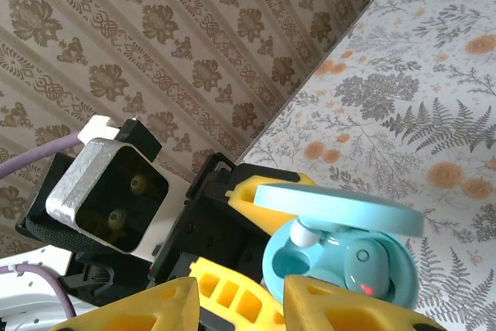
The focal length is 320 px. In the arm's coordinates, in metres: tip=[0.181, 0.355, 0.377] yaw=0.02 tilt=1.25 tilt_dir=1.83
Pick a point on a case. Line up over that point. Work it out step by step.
Case: at (341, 263)
Where the gripper would land: below the picture
Offset right in the picture ~ 0.020 m
Offset up in the picture ~ 0.016 m
Picture right, in the arm's axes = (cos(yaw), sin(yaw)) = (cos(0.02), sin(0.02)) = (1.000, 0.020)
Picture up, in the arm's axes = (-sin(yaw), cos(yaw)) = (-0.020, 1.000)
Move = offset right * picture right + offset up * picture up = 0.020 * (1.000, 0.020) + 0.016 * (-0.020, 1.000) = (0.020, 0.016) m
Goal = tip + move = (0.181, 0.355) + (0.020, 0.016) = (0.201, 0.371) m
Length of the move = sqrt(0.020**2 + 0.016**2) = 0.026 m
Lined up before moving (within 0.02 m)? 0.026 >= 0.02, so no
